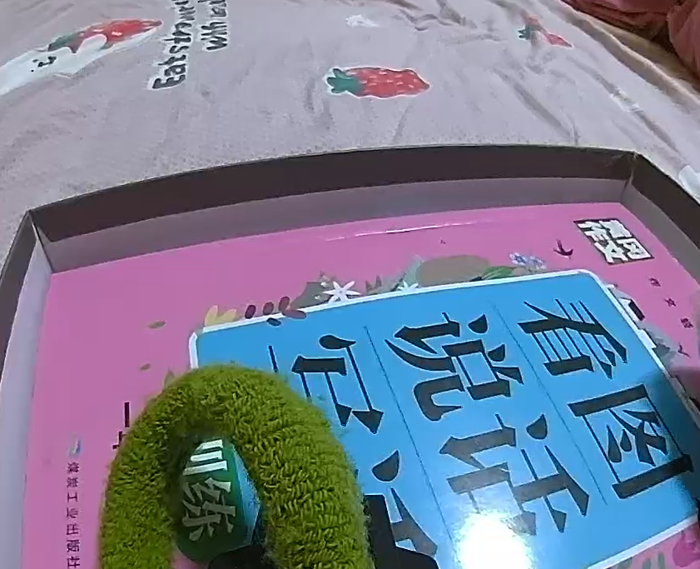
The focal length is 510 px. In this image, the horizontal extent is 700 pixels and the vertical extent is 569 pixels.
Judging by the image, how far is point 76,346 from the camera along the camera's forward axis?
6.42 inches

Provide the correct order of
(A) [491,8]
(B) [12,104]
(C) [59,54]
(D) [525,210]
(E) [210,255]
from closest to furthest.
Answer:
(E) [210,255], (D) [525,210], (B) [12,104], (C) [59,54], (A) [491,8]

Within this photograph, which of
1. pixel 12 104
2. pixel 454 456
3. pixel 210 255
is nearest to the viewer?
pixel 454 456

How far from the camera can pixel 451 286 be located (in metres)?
0.195

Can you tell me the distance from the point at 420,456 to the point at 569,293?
10.3 cm

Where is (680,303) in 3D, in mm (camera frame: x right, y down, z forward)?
(151, 2, 201)

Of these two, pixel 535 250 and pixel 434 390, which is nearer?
pixel 434 390

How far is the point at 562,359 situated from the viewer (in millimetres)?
171

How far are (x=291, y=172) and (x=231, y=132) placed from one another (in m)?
0.093

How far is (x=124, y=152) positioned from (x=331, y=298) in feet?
0.521

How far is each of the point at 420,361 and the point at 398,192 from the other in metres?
0.089

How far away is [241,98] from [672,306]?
0.888ft

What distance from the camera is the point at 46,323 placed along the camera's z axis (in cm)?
16.9

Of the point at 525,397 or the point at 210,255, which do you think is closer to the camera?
the point at 525,397

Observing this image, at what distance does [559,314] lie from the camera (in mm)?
189

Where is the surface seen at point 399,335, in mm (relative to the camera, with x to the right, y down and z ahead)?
(17, 17, 174)

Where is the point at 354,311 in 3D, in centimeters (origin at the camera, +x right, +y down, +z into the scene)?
(0.1, 1.0, 18.1)

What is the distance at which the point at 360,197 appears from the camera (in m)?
0.222

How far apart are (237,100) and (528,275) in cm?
21.1

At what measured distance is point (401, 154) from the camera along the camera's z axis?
0.725ft

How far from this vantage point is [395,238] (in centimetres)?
21.5

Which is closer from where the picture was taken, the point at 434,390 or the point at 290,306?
the point at 434,390

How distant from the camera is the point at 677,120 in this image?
1.282 ft
